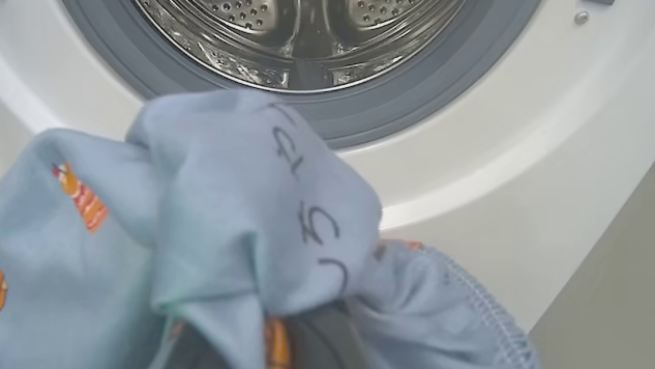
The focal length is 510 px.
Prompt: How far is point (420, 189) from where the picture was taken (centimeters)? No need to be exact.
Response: about 41 centimetres

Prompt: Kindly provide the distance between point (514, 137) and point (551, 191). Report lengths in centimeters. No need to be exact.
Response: about 5 centimetres

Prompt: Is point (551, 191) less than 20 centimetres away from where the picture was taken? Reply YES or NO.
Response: NO

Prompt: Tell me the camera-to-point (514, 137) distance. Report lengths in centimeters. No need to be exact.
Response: about 38 centimetres

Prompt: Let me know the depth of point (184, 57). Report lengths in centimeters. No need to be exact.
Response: about 38 centimetres

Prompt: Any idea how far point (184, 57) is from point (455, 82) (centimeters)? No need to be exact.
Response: about 20 centimetres

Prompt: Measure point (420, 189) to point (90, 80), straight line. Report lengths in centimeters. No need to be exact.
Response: about 26 centimetres

